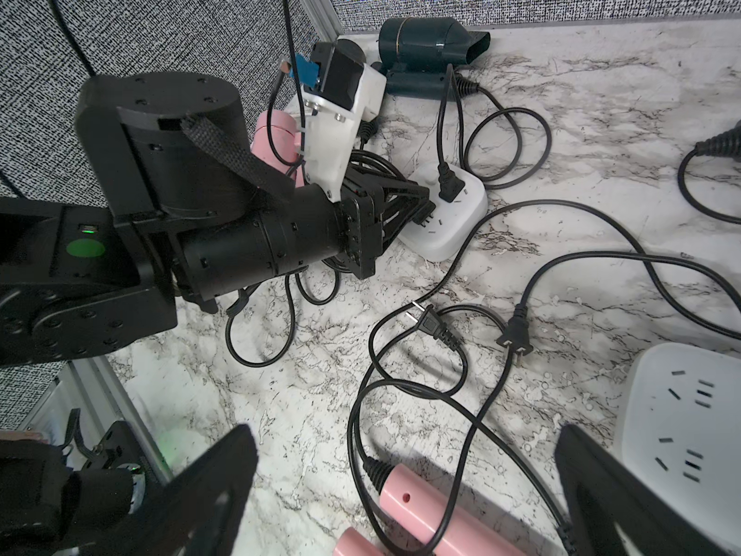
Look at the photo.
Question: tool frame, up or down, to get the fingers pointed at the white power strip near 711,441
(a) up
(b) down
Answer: b

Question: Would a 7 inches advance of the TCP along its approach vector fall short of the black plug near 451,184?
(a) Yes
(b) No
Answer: a

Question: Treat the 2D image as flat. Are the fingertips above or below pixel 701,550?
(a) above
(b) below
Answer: a

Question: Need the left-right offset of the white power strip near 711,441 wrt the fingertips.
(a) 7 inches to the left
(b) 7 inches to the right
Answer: b

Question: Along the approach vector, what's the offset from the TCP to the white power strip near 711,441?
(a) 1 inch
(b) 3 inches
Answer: b

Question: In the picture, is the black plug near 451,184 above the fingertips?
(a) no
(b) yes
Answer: b

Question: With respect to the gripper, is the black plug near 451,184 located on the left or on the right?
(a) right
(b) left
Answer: a

